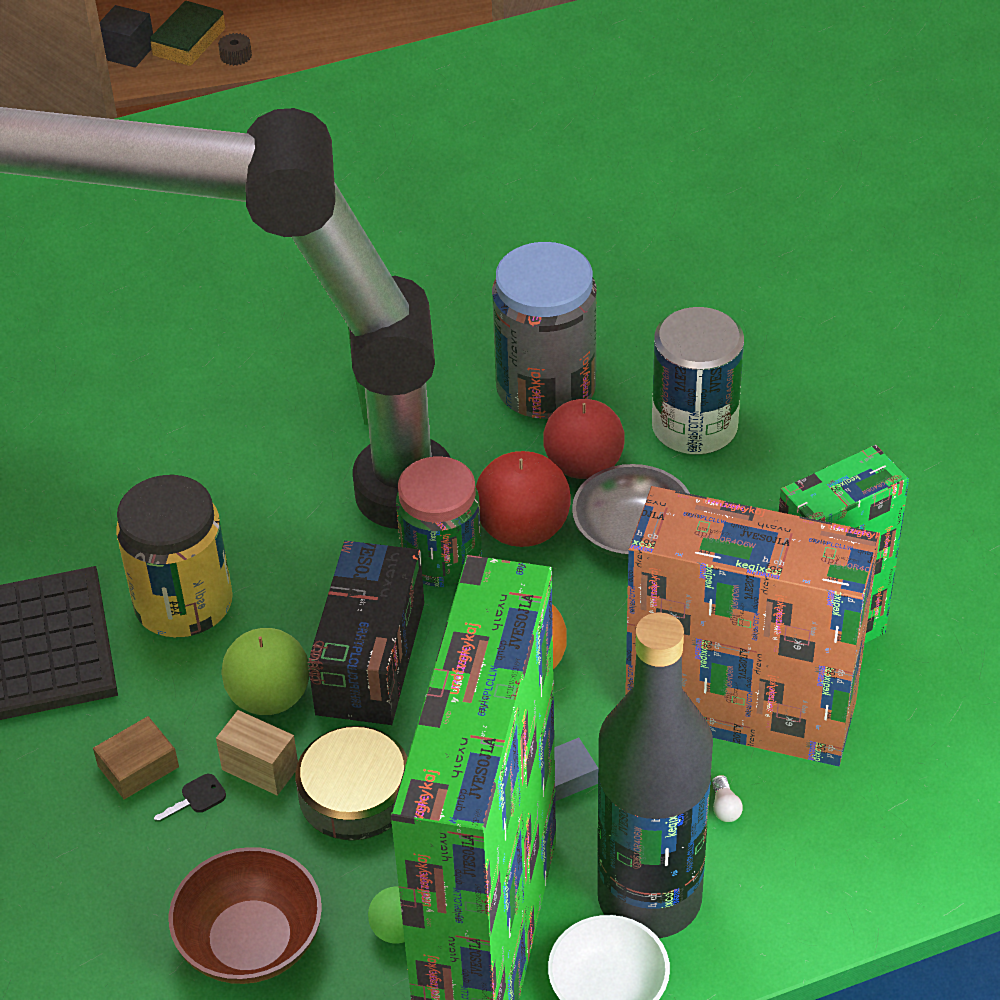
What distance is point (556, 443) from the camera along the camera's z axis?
1902mm

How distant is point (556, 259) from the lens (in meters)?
1.923

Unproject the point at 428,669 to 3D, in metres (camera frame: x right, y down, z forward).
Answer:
(-0.056, 0.133, 1.804)

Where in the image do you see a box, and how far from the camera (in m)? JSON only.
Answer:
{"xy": [367, 633], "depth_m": 1.744}

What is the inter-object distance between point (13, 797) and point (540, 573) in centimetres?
51.2

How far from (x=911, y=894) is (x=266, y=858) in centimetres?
46.6

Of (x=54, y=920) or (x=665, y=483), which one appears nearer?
(x=54, y=920)

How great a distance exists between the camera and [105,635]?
5.969ft

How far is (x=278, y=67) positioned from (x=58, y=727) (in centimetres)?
160.6

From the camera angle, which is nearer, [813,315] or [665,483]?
[665,483]

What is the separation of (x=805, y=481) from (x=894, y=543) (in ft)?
0.330

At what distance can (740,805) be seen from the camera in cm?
168.9

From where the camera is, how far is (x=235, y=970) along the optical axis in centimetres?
162.0

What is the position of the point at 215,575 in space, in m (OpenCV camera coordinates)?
(-0.223, 0.059, 1.800)

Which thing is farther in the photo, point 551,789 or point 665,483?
point 665,483

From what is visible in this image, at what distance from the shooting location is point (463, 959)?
4.726 feet

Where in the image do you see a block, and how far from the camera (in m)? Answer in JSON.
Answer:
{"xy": [136, 757], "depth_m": 1.722}

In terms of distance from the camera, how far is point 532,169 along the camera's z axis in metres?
2.214

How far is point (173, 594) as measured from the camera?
1787 mm
